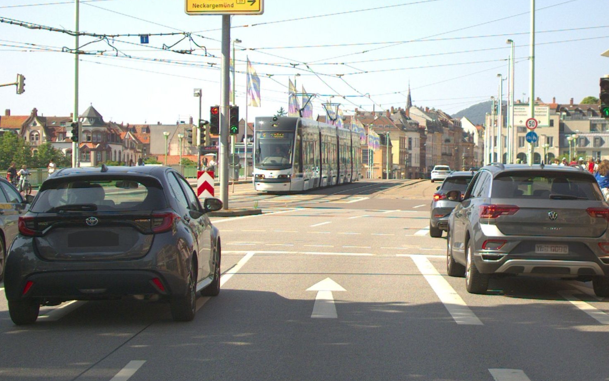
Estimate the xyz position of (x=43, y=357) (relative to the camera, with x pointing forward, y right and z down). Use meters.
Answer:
(11.15, -2.04, 1.30)

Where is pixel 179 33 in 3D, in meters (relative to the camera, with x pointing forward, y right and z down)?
(45.19, -3.98, -4.96)

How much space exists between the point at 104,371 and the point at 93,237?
242 centimetres

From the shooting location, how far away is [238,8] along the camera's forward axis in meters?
41.5

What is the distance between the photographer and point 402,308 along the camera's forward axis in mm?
14731

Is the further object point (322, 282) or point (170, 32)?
point (170, 32)

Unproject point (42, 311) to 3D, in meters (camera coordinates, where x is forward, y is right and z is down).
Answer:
(12.76, -2.34, 1.07)

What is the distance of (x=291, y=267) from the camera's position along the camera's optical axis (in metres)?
20.1

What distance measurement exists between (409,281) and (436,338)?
592 cm

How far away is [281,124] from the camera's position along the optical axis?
217ft

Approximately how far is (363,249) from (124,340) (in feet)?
43.4

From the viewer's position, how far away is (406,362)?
10860 mm

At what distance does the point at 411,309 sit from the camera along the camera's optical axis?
1474cm

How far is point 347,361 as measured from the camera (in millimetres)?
10921

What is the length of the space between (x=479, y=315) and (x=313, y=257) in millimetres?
8311

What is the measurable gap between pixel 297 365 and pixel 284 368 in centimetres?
14

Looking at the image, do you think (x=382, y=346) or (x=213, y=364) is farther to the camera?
(x=382, y=346)

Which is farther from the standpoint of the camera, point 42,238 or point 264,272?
point 264,272

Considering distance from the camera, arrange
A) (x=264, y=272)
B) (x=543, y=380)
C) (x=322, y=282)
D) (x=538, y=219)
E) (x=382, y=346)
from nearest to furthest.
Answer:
1. (x=543, y=380)
2. (x=382, y=346)
3. (x=538, y=219)
4. (x=322, y=282)
5. (x=264, y=272)

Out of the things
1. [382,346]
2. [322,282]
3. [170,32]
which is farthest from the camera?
[170,32]

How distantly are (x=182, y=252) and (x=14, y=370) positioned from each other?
2.41 metres

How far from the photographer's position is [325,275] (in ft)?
62.4

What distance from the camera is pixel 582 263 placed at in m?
15.7
